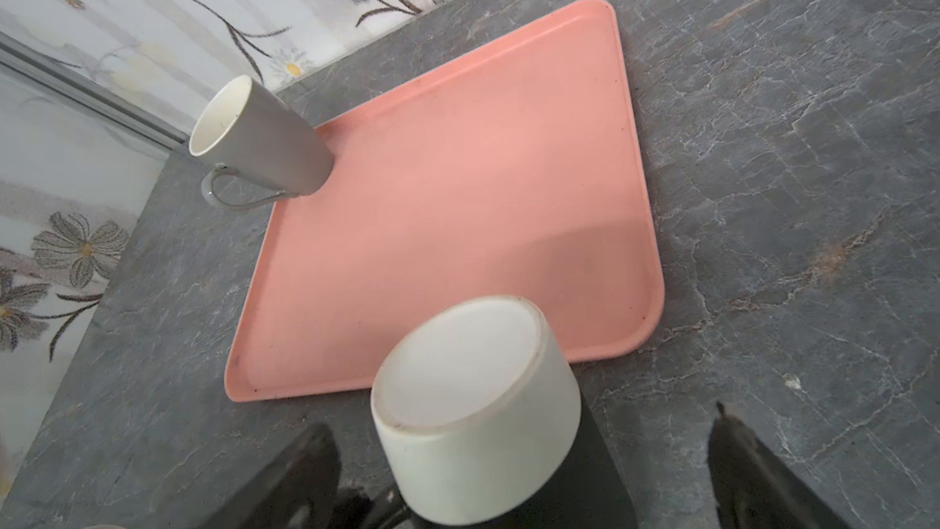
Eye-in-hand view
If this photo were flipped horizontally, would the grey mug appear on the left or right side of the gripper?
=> right
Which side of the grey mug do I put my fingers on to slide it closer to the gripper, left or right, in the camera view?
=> left
